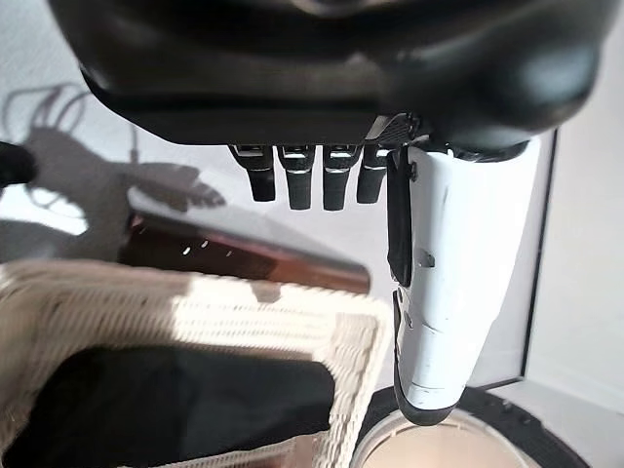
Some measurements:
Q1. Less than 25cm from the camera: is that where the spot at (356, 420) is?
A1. no

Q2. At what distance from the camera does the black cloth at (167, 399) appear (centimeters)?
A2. 21.1

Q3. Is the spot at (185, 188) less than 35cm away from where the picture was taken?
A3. no

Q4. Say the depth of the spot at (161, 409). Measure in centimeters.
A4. 20.5

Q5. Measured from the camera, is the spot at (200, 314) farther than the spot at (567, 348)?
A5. no

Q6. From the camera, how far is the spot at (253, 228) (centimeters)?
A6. 66.1

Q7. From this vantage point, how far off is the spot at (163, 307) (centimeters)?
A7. 25.6

